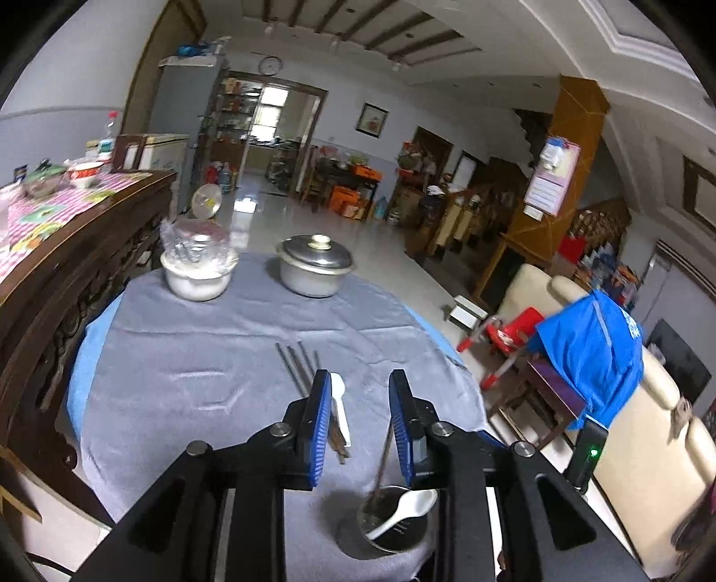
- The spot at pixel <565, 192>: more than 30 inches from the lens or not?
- Yes.
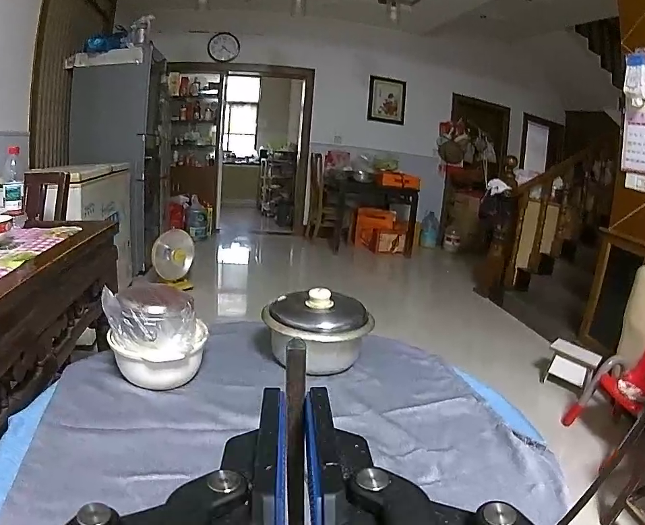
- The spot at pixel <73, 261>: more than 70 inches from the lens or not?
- No.
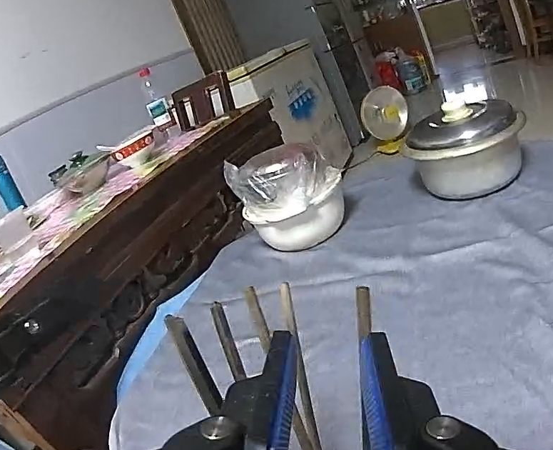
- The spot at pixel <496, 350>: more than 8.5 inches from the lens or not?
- Yes.
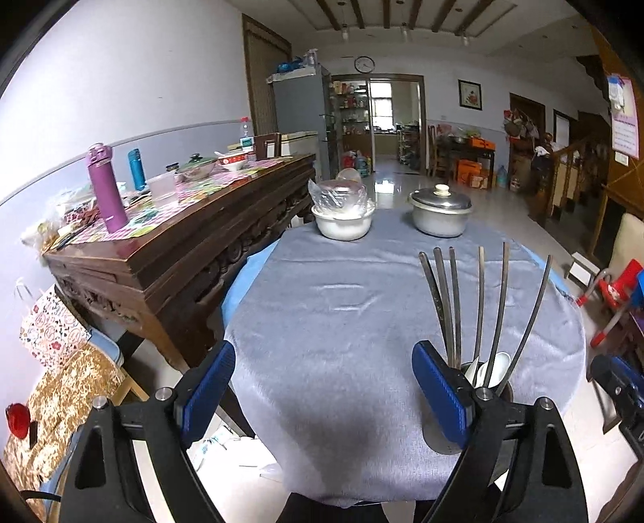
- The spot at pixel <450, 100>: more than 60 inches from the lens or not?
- Yes.
